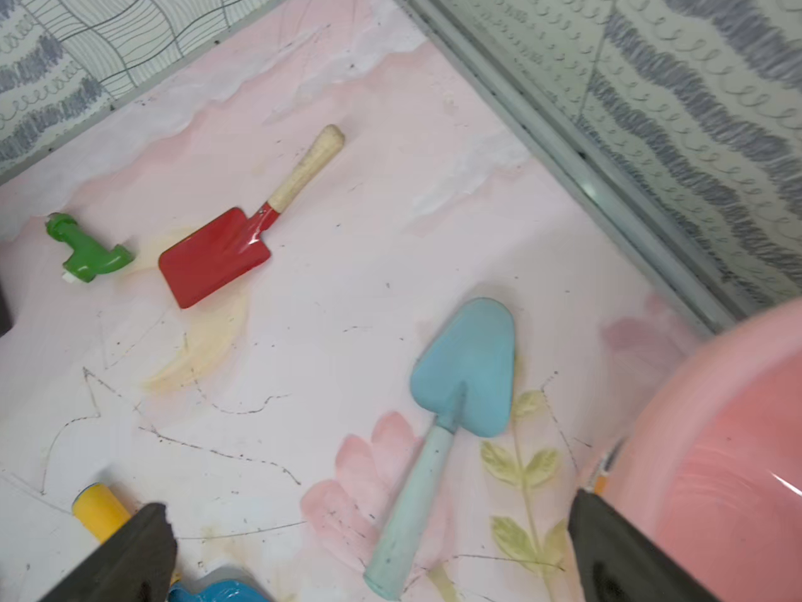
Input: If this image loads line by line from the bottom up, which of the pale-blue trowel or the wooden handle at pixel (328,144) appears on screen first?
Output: The pale-blue trowel.
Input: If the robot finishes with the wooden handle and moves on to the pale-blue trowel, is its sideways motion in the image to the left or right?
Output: Right.
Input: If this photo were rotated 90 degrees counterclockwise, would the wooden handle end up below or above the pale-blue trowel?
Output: Below.
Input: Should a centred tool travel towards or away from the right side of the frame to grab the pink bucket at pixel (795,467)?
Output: Towards.
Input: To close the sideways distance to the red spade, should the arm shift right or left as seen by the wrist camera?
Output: Left.
